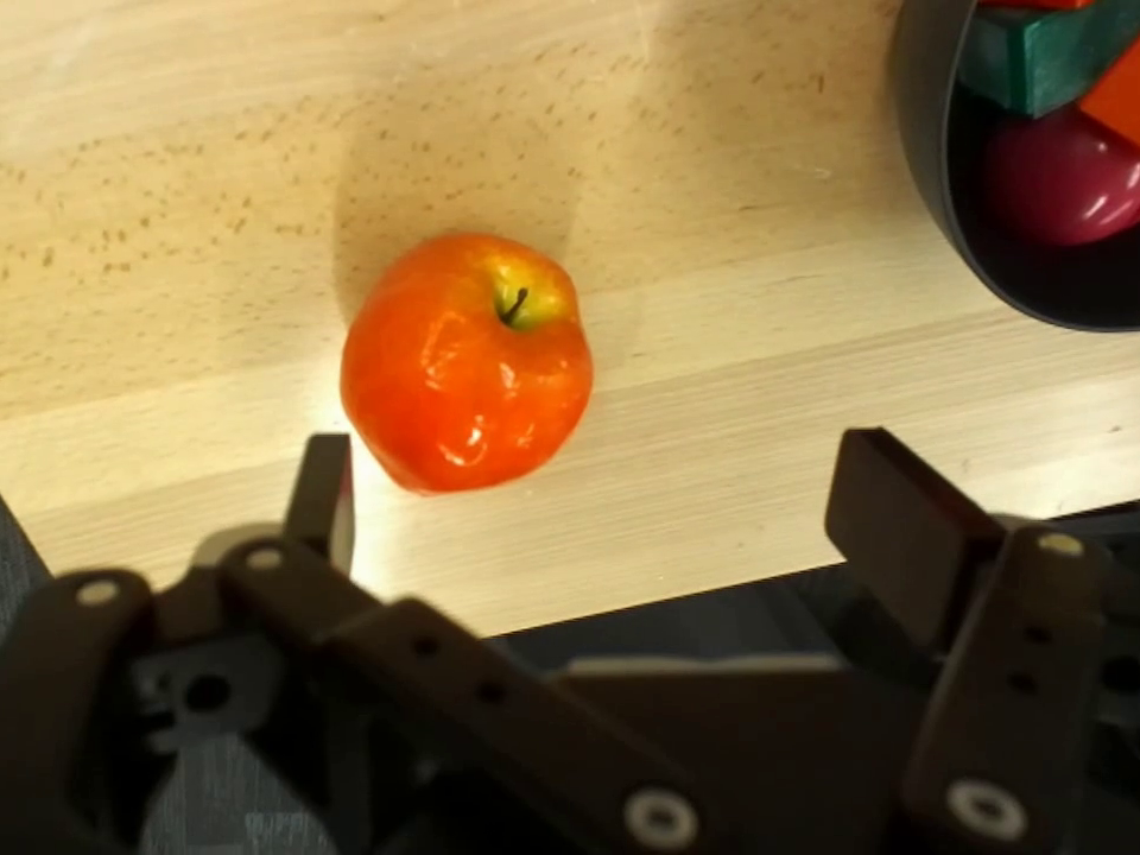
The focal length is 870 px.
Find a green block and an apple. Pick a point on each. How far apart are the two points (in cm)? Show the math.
Green block: at (1037, 57), depth ≈ 23.8 cm
Apple: at (467, 354), depth ≈ 23.7 cm
Offset across the image ≈ 17.5 cm
Depth offset = 23.8 - 23.7 = 0.1 cm
Distance = sqrt(offset across the image^2 + depth offset^2) = sqrt(17.5^2 + 0.1^2) = 17.5 cm
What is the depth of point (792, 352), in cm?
33.3
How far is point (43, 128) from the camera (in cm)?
25.5
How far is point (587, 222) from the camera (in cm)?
29.2
